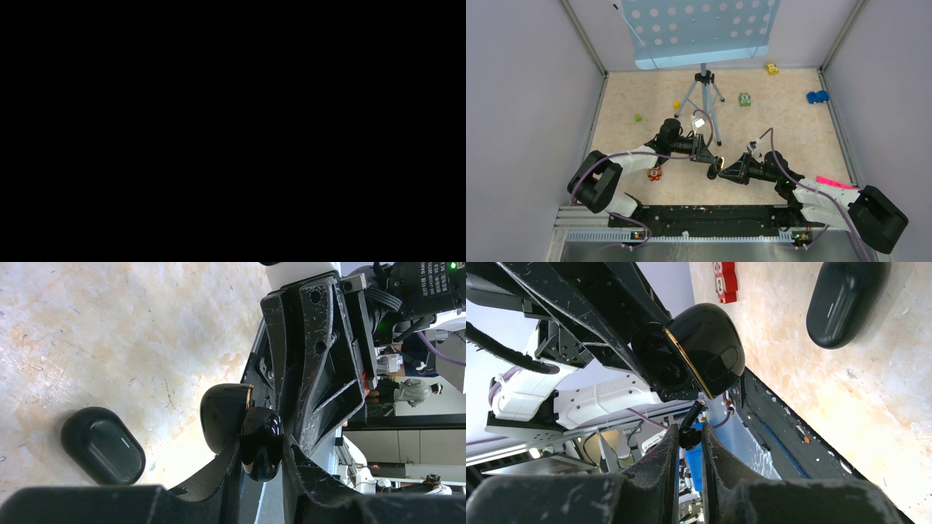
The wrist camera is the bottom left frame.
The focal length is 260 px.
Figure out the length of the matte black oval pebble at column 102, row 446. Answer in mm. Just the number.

64

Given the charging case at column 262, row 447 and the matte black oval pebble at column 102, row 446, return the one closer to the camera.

charging case

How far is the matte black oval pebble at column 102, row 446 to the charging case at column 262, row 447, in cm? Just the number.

11.7

